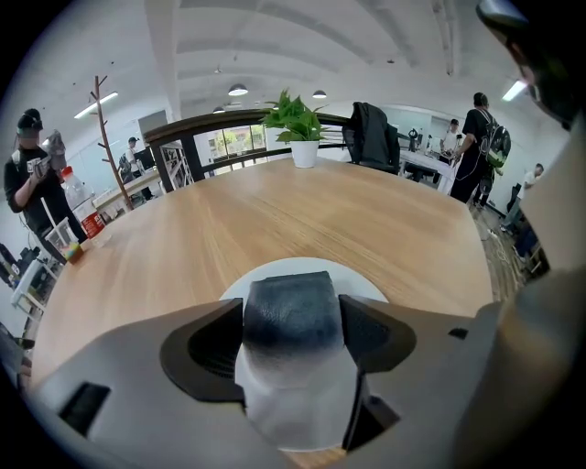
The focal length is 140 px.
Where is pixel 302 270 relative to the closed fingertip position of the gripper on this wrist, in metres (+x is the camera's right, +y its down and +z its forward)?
(0.002, -0.016, 0.023)

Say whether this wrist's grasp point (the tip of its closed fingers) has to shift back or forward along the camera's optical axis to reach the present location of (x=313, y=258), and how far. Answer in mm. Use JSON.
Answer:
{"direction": "forward", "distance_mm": 31}

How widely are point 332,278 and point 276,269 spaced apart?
2.16 inches

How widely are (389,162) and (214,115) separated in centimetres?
130.7

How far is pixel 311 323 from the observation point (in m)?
0.081

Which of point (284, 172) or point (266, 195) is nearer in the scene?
point (266, 195)

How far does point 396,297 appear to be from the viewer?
0.110m

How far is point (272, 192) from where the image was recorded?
0.312 meters

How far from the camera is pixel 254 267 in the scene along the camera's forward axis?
0.495 ft

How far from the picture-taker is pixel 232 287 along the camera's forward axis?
11.9 cm

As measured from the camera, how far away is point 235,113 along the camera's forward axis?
49.6 cm

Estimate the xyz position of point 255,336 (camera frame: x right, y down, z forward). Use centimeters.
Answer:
(-2.6, 7.3, 8.2)

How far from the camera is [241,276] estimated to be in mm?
143

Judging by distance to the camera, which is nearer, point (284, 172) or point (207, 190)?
point (207, 190)

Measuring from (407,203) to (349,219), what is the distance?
177mm

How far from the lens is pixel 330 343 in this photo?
0.075 m

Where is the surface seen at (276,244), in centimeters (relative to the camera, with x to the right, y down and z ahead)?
(-2.0, 1.5, 18.0)

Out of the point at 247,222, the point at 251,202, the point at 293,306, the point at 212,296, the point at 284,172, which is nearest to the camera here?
the point at 293,306

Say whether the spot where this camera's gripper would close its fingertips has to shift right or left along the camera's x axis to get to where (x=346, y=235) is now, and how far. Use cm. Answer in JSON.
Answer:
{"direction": "right", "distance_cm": 6.8}

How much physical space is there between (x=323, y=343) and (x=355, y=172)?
496mm

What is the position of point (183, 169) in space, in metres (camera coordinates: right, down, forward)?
(-1.418, -0.821, 1.450)

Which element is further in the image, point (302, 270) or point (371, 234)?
point (371, 234)

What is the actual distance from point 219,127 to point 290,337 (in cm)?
75.8

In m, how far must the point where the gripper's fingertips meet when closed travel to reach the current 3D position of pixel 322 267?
0.038

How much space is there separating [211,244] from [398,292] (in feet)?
0.790

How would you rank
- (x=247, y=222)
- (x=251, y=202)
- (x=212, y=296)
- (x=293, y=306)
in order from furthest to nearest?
(x=251, y=202)
(x=247, y=222)
(x=212, y=296)
(x=293, y=306)

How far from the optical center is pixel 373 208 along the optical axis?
24.1 centimetres
